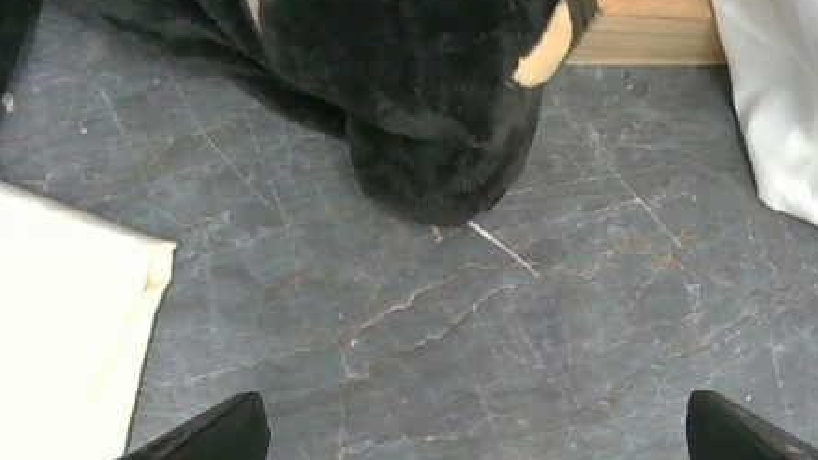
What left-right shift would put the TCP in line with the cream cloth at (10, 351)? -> 0.198 meters left, roughly.
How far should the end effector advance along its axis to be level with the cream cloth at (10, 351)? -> 0.102 meters forward.
